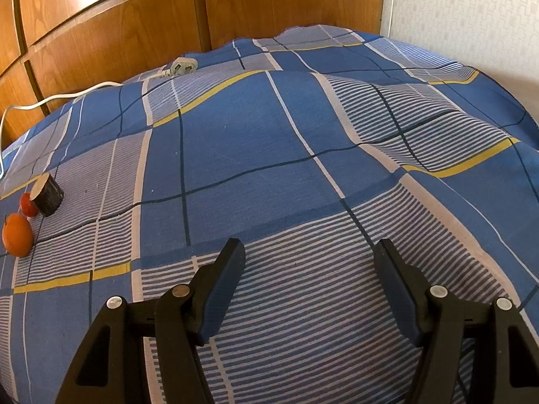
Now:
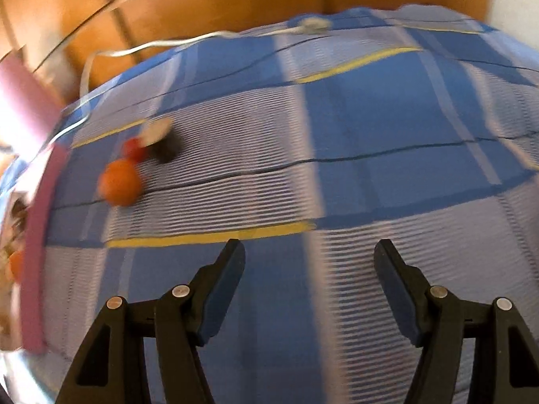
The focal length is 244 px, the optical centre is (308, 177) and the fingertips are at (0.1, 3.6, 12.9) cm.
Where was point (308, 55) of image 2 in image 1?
[165, 96]
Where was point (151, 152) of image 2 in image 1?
[36, 206]
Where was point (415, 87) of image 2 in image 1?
[256, 111]
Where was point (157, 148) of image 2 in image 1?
[39, 202]
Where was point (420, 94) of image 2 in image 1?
[262, 117]
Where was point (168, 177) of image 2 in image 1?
[50, 228]
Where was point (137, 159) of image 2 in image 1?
[30, 213]
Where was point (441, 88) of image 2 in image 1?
[284, 106]
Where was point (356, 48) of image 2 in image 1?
[207, 82]
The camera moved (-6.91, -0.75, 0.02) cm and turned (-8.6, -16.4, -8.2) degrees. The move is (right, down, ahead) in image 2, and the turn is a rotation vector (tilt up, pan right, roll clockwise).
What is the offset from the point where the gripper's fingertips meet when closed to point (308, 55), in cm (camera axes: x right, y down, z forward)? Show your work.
Match in image 1: (165, 96)
Lens distortion: too large to triangulate
Estimated depth ≈ 22.3 cm
Right of the camera ≈ 0.0 cm
Down from the camera ≈ -12.2 cm
Offset = (right, down, depth) - fingertips = (0.0, -12.2, 22.3) - (0.1, 3.6, 12.9) = (-0.1, -15.8, 9.4) cm
If I closed now, would that point be between the fingertips? no
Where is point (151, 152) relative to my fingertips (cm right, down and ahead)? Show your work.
Match in image 1: (36, 206)
Lens distortion: too large to triangulate
Estimated depth ≈ 17.1 cm
Right of the camera ≈ -13.0 cm
Down from the camera ≈ -2.1 cm
Offset = (right, down, depth) - fingertips = (-13.0, -2.1, 17.1) - (0.1, 3.6, 12.9) = (-13.1, -5.7, 4.2) cm
If I closed now, would that point be between the fingertips? no
